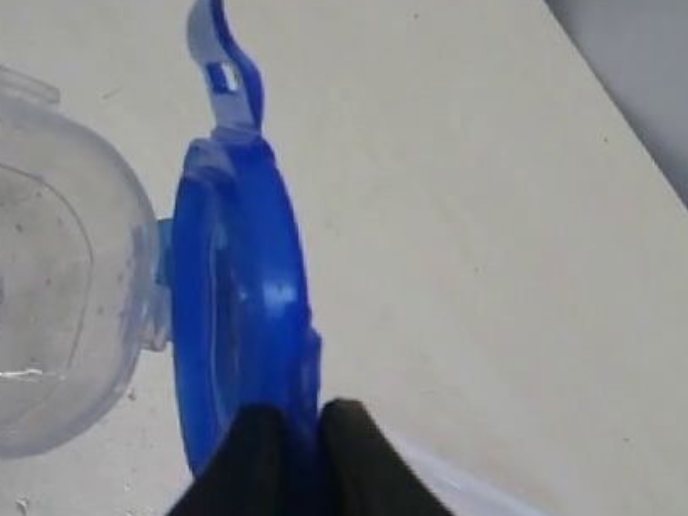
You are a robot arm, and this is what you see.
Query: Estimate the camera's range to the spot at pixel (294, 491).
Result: 11.1 centimeters
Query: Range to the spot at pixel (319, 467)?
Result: 10.5 centimeters
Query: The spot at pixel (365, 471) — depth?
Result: 9.3 centimeters
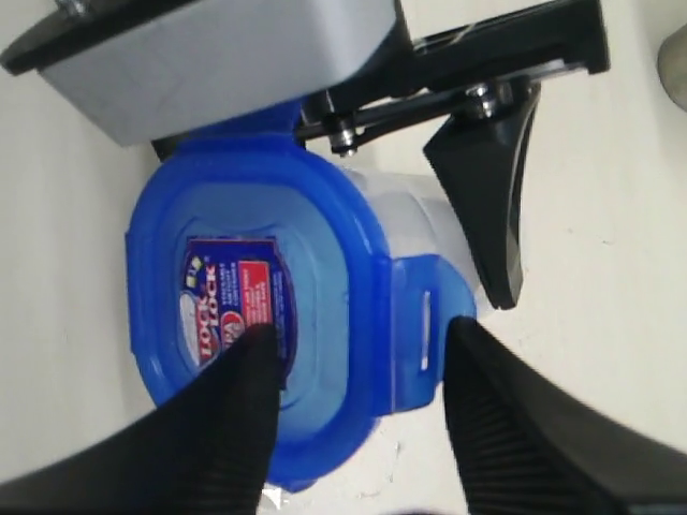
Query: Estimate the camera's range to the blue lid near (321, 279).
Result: 11.6 centimeters
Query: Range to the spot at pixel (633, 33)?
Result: 35.0 centimeters
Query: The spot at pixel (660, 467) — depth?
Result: 6.1 centimeters
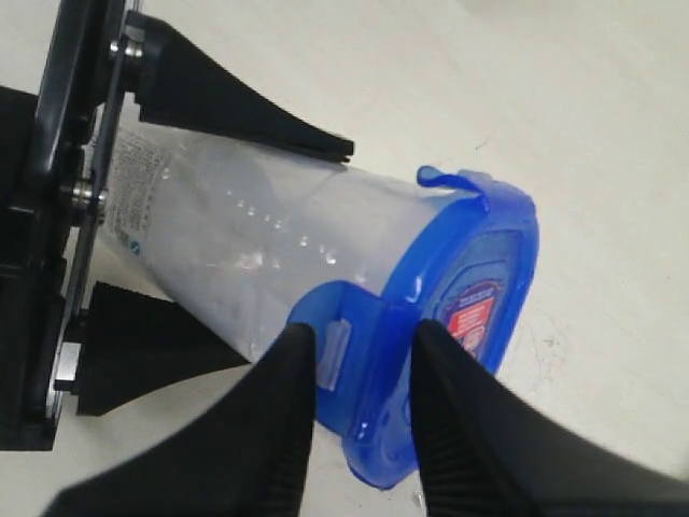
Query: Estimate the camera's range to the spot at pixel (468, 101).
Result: 28.4 centimeters
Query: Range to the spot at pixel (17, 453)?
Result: 23.4 centimeters
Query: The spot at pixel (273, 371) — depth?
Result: 9.1 centimeters
